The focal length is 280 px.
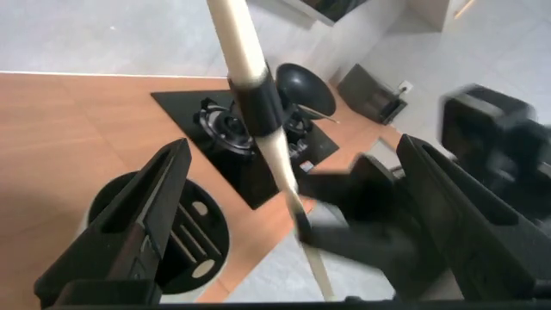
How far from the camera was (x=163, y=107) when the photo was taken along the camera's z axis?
2.310ft

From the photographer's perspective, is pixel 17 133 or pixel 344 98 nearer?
pixel 17 133

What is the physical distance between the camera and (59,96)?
22.11 inches

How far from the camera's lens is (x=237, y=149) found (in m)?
0.760

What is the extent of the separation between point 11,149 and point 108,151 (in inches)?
5.63

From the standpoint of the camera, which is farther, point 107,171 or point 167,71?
point 167,71

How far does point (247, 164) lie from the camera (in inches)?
29.62

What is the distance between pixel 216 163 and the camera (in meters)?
0.678

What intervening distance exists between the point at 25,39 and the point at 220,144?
0.436m

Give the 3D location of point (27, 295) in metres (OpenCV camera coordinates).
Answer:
(-0.294, 0.163, 0.327)

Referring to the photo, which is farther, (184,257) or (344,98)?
(344,98)

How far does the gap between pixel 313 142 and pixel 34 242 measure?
83.8 centimetres

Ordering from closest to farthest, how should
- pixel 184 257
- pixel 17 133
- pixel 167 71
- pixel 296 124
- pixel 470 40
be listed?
pixel 184 257 < pixel 17 133 < pixel 167 71 < pixel 296 124 < pixel 470 40

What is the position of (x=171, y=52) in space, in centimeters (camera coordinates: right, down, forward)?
(-28.5, -29.2, 76.4)

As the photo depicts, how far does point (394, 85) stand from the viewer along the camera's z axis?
5.773 feet

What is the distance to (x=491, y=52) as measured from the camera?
58.08 inches

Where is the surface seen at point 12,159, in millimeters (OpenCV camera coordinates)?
(-408, 2, 426)

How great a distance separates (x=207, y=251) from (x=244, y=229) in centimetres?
32.5

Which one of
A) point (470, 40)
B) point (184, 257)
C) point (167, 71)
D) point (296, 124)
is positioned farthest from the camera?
point (470, 40)

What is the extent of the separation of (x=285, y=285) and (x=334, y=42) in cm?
125.3

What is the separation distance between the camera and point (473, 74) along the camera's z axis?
1.544m

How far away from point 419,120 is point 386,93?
0.327 metres

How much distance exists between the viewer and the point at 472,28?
1.483 metres
